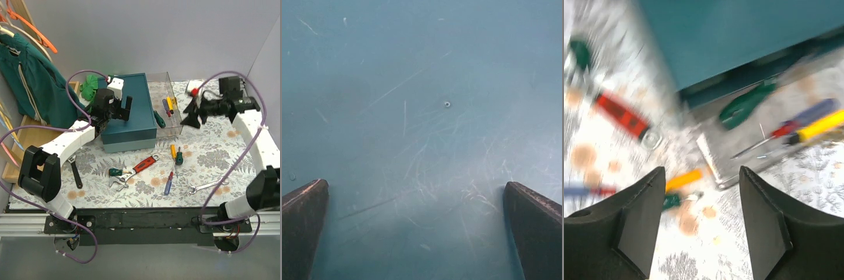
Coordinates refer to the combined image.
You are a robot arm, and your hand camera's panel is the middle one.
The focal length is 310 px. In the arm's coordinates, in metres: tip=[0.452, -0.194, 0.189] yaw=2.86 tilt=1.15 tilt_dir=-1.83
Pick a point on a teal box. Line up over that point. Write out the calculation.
Teal box: at (432, 79)
Where the gripper would land: (416, 190)
Error right in the picture ≈ 0.009 m
Error up in the picture ≈ 0.063 m
Picture right, in the arm's axes = (cos(yaw), sin(yaw)) = (cos(2.86), sin(2.86)) = (-0.961, 0.278)
Picture up, in the arm's axes = (-sin(yaw), cos(yaw)) = (-0.278, -0.961)
Move = error right * picture right + error up * picture up = 0.009 * (-0.961, 0.278) + 0.063 * (-0.278, -0.961) = (-0.026, -0.058) m
Target = tip + move = (0.452, -0.194) + (-0.026, -0.058) = (0.426, -0.252) m
Length of the move = sqrt((-0.026)^2 + (-0.058)^2) = 0.064 m
Already lined up (within 0.02 m)? 0.064 >= 0.02, so no
